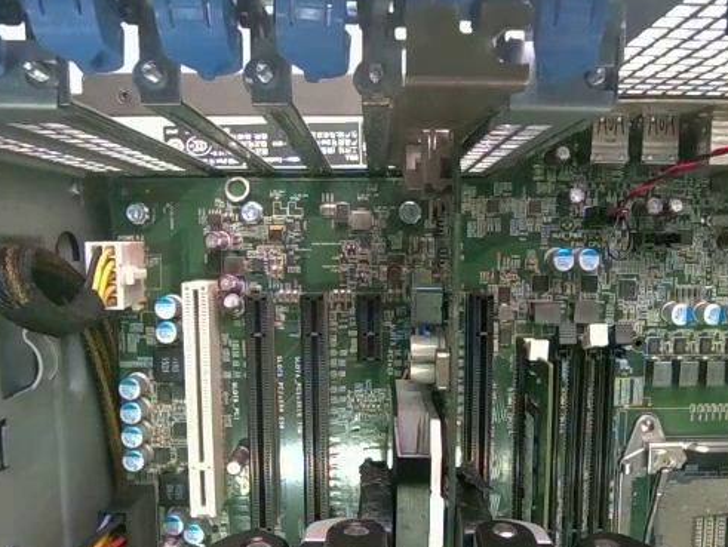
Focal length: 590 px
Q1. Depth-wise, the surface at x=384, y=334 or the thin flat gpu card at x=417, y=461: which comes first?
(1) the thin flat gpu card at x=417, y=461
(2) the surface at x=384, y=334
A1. (1)

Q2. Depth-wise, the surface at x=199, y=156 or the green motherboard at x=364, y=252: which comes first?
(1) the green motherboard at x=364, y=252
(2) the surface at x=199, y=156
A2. (2)

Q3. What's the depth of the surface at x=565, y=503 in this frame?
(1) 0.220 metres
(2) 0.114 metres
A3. (1)

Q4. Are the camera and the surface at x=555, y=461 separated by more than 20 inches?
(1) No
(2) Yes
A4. (1)

